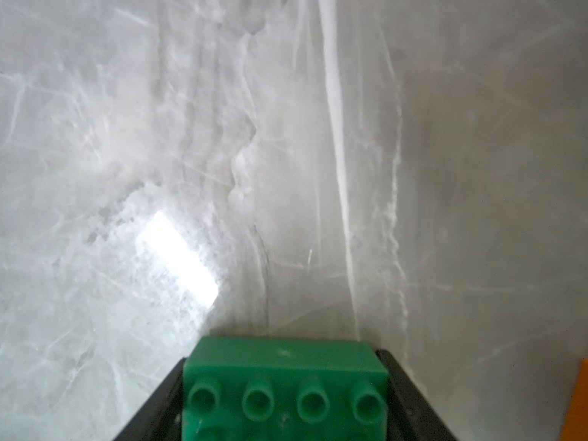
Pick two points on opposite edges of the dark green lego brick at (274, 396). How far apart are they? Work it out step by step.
Real span ≈ 5.9 cm
Endpoints: (184, 395), (386, 399)
Span in the image = sqrt((386 - 184)^2 + (399 - 395)^2) = 202 px
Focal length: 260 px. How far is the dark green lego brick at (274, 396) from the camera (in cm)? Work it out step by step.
Depth = focal length * real span / span in the image = 260 * 5.9 / 202 = 7.6 cm
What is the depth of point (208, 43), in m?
0.089
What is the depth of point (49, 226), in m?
0.101
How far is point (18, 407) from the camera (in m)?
0.113
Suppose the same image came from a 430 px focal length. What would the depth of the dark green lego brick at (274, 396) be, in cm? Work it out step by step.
Depth = focal length * real span / span in the image = 430 * 5.9 / 202 = 12.6 cm
